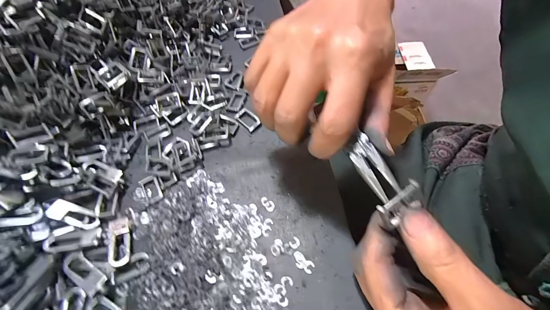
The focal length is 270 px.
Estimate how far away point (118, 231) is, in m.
0.208
